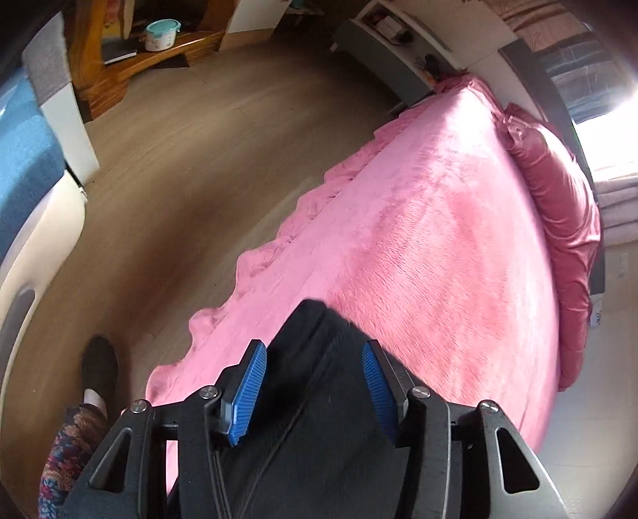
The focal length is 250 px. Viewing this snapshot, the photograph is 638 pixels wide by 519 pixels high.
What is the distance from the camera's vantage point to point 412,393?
7.6 centimetres

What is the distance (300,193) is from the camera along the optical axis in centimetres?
66.1

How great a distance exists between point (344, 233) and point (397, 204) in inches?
2.15

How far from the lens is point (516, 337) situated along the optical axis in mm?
273

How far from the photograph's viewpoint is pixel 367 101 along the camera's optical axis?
886mm

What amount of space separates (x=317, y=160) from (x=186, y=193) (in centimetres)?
40.6

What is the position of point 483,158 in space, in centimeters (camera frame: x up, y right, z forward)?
(20.6, 29.1, 30.9)

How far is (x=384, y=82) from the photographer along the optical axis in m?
0.827

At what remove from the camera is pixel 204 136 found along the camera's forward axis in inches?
21.81

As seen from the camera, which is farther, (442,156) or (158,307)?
(158,307)

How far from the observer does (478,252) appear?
229mm

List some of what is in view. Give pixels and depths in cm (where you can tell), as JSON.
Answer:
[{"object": "pants", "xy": [314, 343], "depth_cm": 14.5}, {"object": "teal-lidded tub", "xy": [161, 36]}, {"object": "crumpled duvet", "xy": [558, 223]}, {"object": "blue-cushioned chair", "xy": [28, 168]}]

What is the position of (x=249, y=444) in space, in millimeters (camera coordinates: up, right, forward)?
(-95, -37, 115)

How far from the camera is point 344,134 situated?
0.779 m

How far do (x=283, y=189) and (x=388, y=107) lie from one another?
809 mm

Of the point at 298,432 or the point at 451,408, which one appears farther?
the point at 298,432

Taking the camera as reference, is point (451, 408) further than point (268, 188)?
No

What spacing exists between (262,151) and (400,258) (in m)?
0.604
